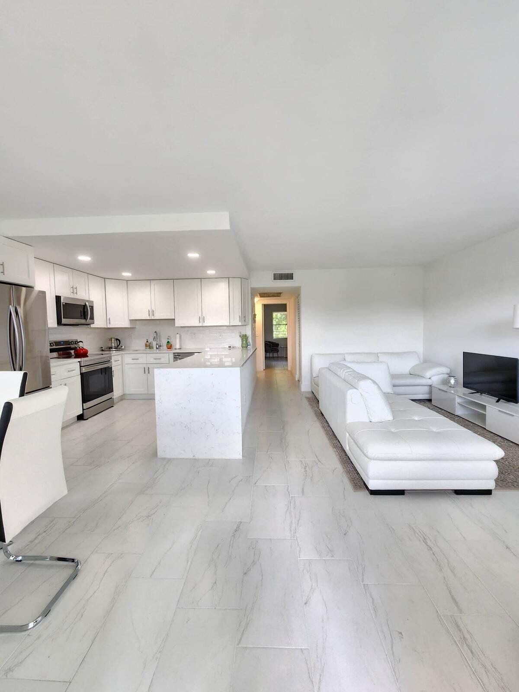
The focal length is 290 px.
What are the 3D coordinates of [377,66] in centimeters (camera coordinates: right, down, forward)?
(52, -123, 128)

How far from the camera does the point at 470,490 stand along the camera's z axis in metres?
2.27

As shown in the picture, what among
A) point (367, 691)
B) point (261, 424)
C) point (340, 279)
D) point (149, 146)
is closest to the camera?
point (367, 691)

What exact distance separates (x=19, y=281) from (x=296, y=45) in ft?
11.7

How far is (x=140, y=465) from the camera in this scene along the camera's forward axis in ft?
9.43

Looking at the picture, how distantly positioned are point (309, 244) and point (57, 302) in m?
3.69

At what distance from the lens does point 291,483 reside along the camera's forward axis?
246 centimetres

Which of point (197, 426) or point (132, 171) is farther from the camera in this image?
point (197, 426)

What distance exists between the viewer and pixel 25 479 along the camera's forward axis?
1380 mm

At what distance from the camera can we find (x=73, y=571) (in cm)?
158

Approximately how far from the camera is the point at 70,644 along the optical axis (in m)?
1.21

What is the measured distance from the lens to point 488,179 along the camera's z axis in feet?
7.75

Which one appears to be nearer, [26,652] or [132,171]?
[26,652]

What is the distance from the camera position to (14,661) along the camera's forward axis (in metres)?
1.16

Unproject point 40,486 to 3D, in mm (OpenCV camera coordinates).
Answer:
(-1095, 702, 1464)

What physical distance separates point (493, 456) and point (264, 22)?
2.88 metres

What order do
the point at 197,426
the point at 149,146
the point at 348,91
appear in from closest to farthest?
the point at 348,91
the point at 149,146
the point at 197,426

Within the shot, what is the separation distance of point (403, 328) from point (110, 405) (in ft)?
19.2

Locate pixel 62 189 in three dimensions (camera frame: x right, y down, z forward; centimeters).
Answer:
(-155, -123, 229)

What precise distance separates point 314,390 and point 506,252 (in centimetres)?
342

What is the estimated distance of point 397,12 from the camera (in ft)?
3.50

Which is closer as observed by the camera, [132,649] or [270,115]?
[132,649]

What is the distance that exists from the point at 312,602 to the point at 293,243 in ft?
12.6
